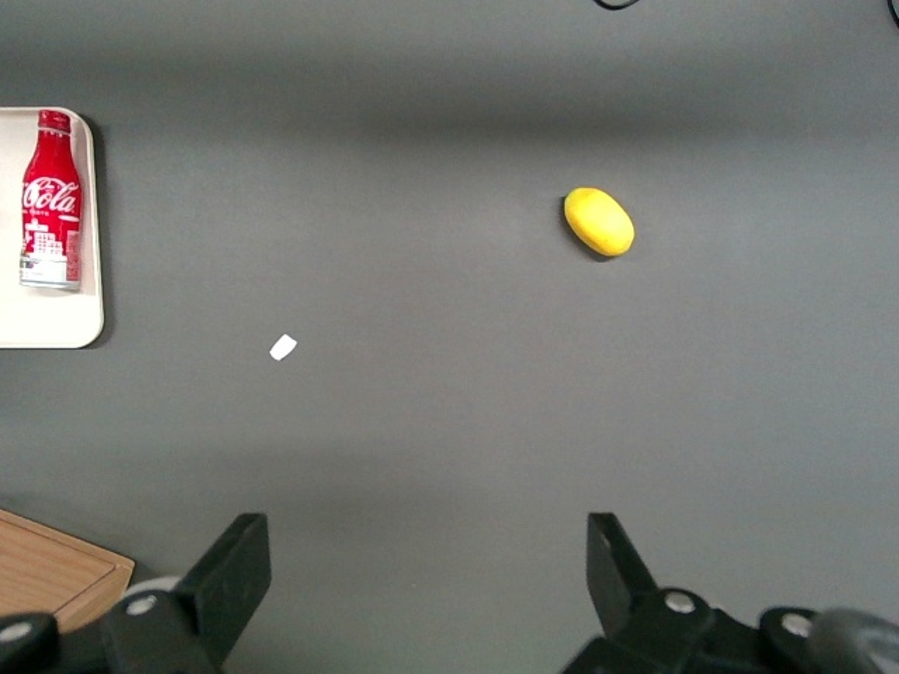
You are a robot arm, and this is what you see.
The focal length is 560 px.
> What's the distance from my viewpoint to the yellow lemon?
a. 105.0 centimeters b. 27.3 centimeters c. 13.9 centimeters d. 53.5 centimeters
d.
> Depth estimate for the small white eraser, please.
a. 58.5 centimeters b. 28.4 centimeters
a.
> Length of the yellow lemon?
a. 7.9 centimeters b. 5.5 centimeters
a.
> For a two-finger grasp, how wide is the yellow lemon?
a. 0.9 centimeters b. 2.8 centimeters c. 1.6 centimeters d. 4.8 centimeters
d.
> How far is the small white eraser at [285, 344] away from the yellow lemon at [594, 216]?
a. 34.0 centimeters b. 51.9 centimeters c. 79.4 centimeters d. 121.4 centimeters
a.
